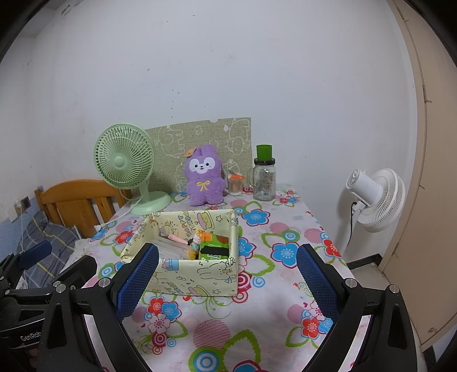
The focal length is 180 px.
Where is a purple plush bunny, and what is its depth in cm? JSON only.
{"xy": [203, 166], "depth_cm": 59.7}
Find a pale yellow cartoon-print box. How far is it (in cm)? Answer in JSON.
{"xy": [175, 277], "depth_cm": 24.6}
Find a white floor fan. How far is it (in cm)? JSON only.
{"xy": [370, 208], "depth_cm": 54.4}
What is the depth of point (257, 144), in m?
0.652
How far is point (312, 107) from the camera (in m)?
0.581
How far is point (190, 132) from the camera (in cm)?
63.7
